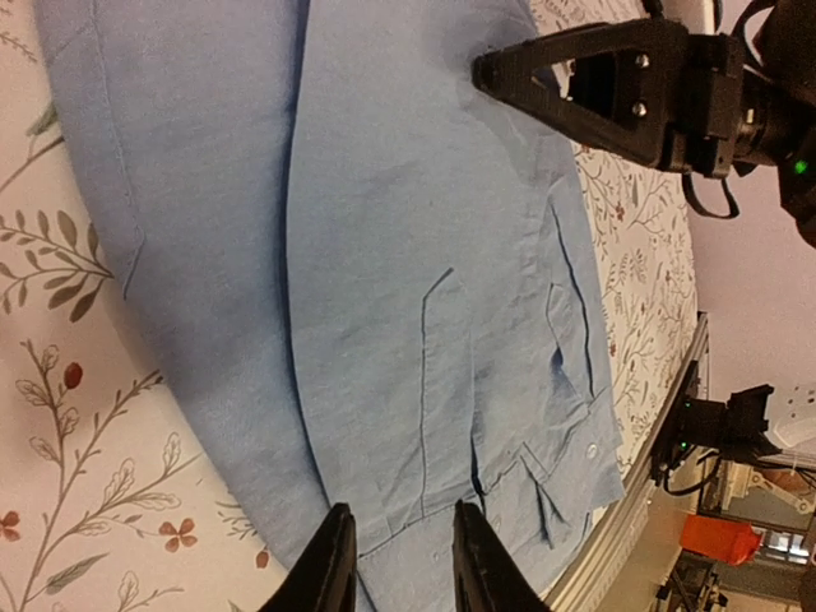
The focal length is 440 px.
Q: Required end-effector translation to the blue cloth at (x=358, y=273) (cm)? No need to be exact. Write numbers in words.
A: left by two centimetres, up by three centimetres, forward by eight centimetres
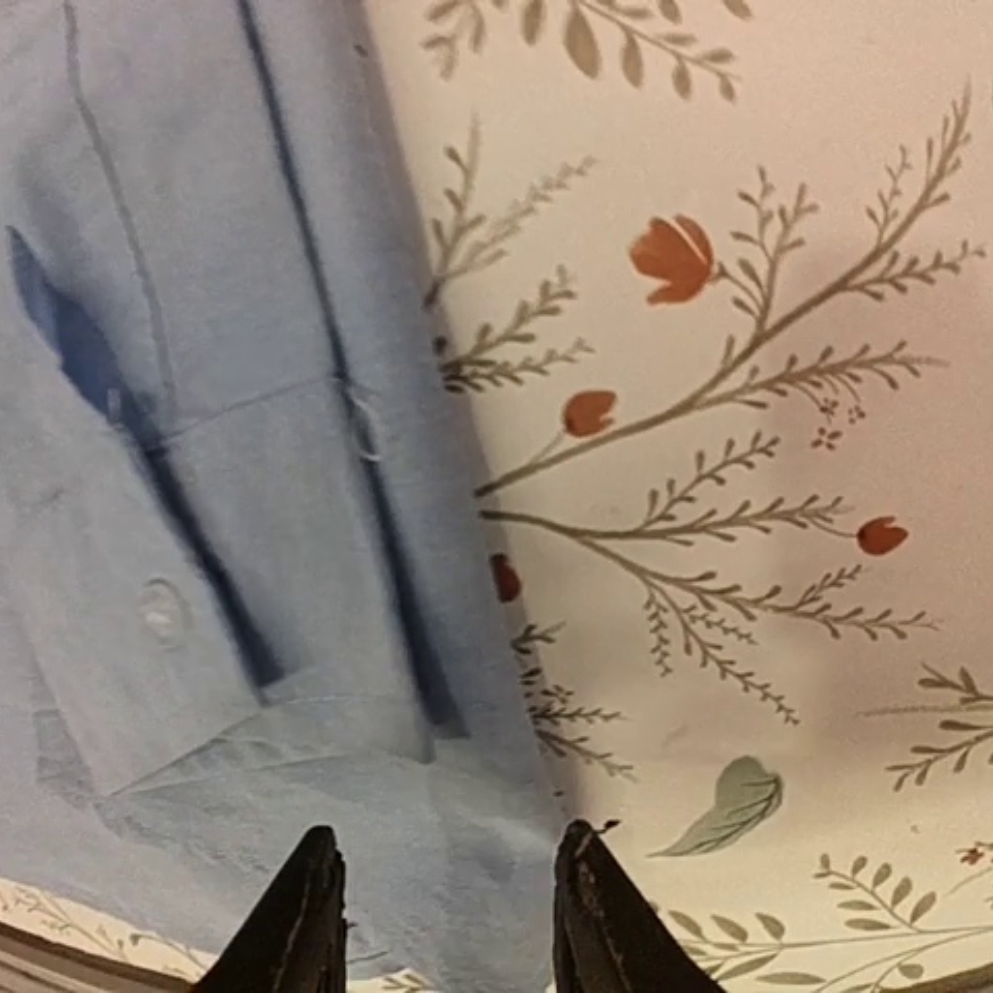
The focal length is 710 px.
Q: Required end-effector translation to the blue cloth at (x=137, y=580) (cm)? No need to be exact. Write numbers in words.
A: left by six centimetres, up by one centimetre, forward by five centimetres
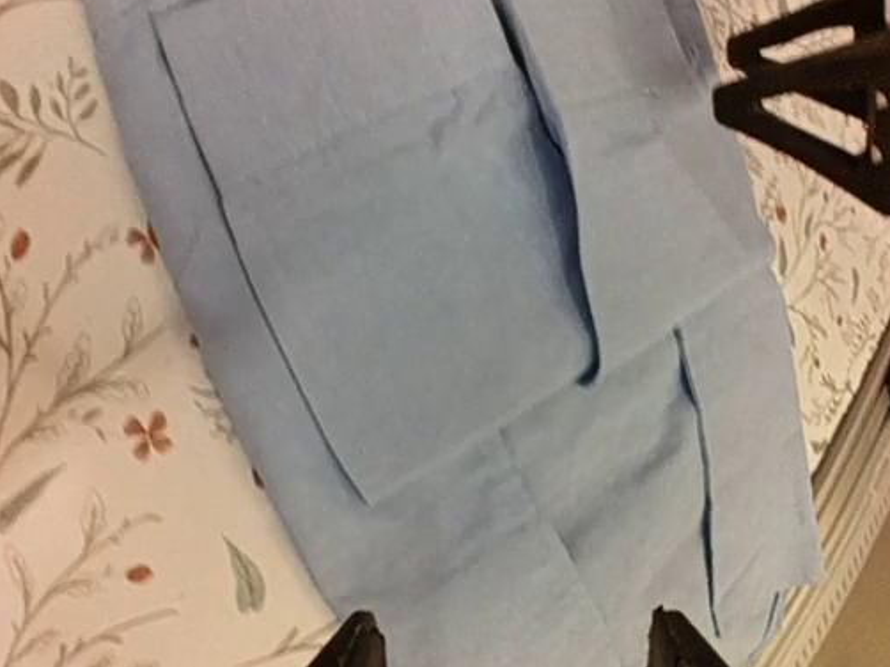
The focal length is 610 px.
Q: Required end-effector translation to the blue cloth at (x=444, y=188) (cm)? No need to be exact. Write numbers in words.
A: left by two centimetres, up by five centimetres, forward by thirteen centimetres
